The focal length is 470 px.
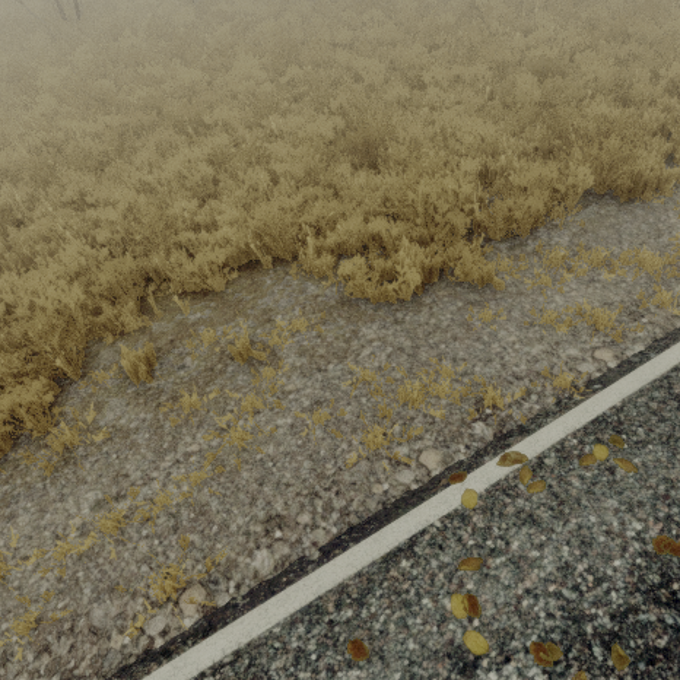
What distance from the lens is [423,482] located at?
11.6 feet

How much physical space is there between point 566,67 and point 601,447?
341 inches

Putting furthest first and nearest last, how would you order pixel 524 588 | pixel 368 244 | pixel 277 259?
pixel 277 259, pixel 368 244, pixel 524 588

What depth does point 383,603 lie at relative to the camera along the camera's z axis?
9.35 ft

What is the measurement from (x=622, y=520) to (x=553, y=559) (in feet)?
1.88

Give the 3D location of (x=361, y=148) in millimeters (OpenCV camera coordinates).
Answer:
(369, -2921, 7383)

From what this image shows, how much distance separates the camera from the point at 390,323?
194 inches

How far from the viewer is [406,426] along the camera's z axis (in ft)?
12.9

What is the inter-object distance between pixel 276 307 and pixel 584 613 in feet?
13.4

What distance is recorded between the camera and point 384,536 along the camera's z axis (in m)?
3.18

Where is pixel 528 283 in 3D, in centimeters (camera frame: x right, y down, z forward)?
(212, -62, 507)

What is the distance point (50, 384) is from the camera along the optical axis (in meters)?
4.83

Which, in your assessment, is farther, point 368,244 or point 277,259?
point 277,259

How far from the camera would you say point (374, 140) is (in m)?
7.80

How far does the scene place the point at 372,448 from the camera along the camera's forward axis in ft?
12.5

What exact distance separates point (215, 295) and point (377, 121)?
13.4ft

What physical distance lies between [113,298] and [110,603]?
3.43m

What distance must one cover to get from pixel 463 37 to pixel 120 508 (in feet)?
37.7

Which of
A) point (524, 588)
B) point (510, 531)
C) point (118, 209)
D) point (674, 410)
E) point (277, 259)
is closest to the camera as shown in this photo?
point (524, 588)

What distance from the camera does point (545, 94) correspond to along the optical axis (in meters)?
7.91

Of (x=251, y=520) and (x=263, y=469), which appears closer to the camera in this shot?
(x=251, y=520)

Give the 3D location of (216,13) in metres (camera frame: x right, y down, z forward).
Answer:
(-3.53, -9.56, 14.89)
